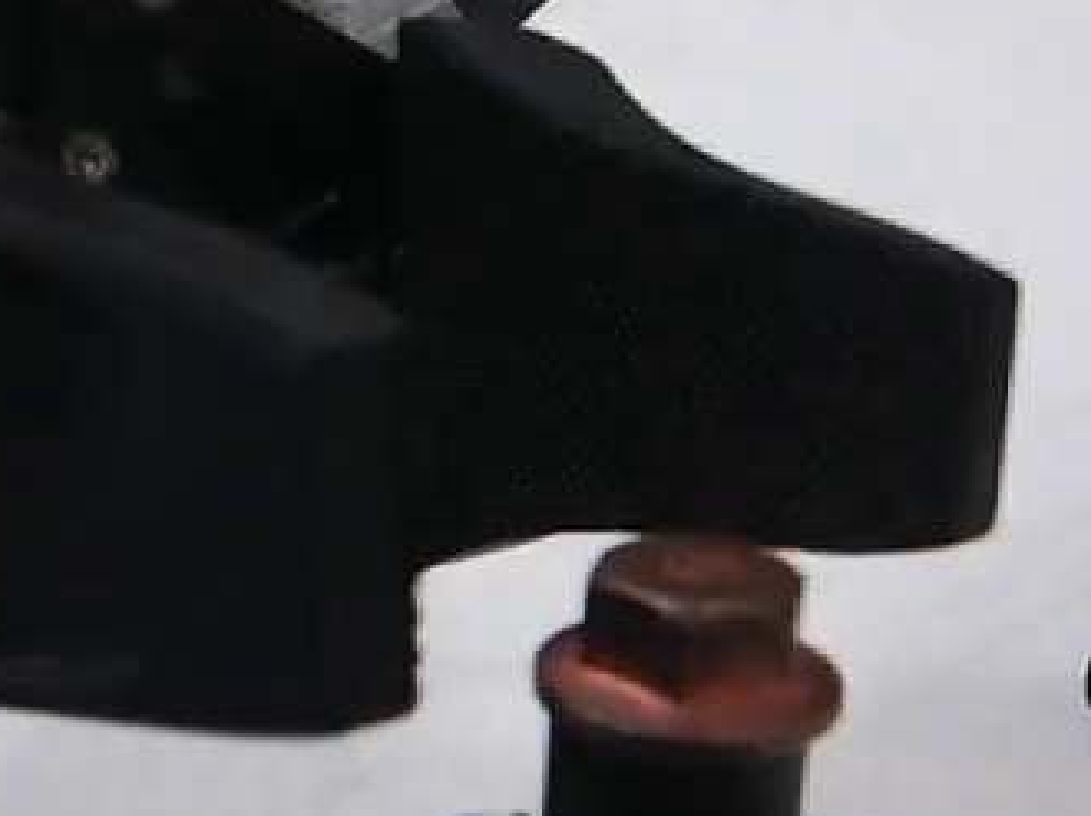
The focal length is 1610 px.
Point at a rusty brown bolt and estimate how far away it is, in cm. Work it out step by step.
Location: (682, 649)
Opposite edges: (573, 629), (813, 651)
Size in the image = sqrt((813 - 573)^2 + (651 - 629)^2) = 241 px
True size ≈ 1.6 cm
Depth = focal length * true size / size in the image = 1610 * 1.6 / 241 = 10.7 cm
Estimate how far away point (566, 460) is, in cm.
13.5
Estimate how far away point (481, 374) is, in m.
0.139
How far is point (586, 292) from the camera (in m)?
0.130
